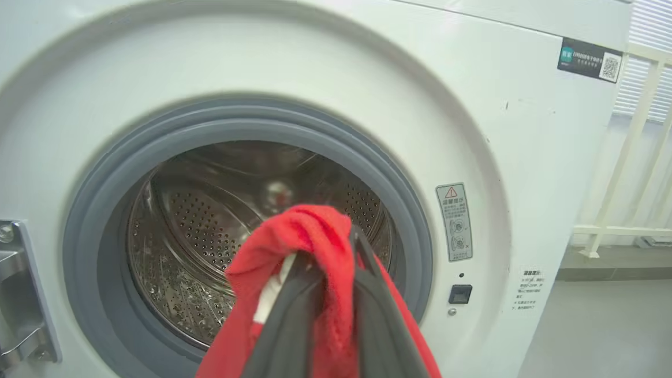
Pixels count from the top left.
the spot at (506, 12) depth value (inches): 8
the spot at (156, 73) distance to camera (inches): 7
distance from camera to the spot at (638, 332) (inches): 38
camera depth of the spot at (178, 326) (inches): 13
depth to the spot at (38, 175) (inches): 7
